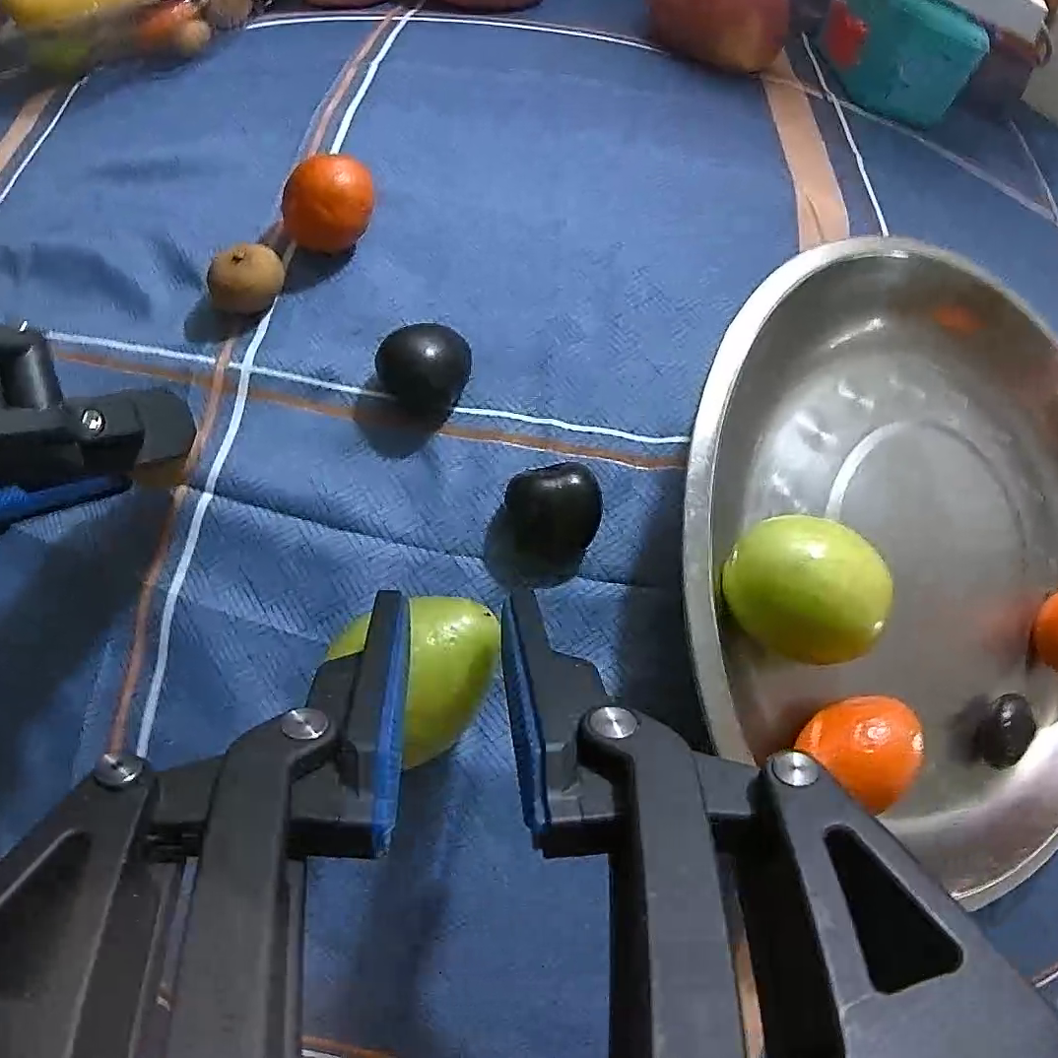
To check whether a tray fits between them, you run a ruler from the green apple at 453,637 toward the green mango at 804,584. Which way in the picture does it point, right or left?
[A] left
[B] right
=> B
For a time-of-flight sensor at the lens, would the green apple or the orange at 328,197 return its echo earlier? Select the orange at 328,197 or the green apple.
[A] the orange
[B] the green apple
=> B
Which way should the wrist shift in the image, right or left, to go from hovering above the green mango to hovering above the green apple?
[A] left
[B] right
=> A
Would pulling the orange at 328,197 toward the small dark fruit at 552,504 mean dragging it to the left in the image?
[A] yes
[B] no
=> B
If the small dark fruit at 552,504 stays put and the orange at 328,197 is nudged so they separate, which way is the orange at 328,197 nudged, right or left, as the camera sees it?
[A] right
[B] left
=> B
